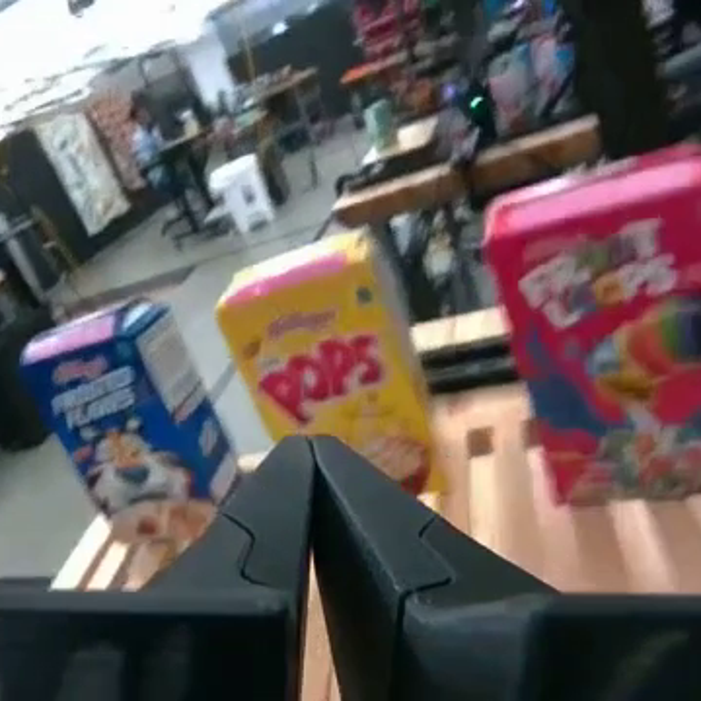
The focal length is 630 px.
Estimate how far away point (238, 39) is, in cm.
515.6
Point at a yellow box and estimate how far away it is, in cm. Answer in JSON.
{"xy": [312, 312], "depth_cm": 26.9}
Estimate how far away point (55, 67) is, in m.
5.000
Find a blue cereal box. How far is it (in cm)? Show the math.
Location: (111, 380)
Opposite edges: (70, 457), (205, 396)
Span in the image = sqrt((205 - 70)^2 + (457 - 396)^2) = 148 px
True span ≈ 8.0 cm
Depth = focal length * true span / span in the image = 630 * 8.0 / 148 = 34.1 cm
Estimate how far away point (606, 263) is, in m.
0.206
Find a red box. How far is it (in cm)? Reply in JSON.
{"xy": [610, 244], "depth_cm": 20.3}
